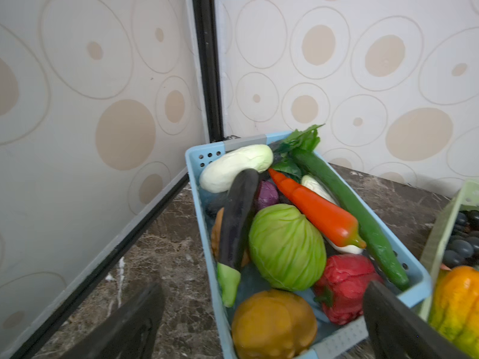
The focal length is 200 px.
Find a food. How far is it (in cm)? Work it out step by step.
Position in the image: (285, 240)
Endpoints: (259, 272), (311, 224)
Apparent size = √((311 - 259)² + (272 - 224)²) = 71 px
Physical size ≈ 7.8 cm
Distance = focal length · physical size / apparent size = 200 · 7.8 / 71 = 22.0 cm
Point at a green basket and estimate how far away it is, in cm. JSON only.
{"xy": [477, 196], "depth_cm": 32.2}
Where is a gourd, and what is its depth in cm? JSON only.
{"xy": [468, 301], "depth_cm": 17.0}
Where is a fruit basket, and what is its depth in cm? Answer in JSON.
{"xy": [337, 338], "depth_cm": 16.5}
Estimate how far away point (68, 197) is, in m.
0.26
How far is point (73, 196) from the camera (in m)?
0.26
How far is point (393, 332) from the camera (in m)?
0.07
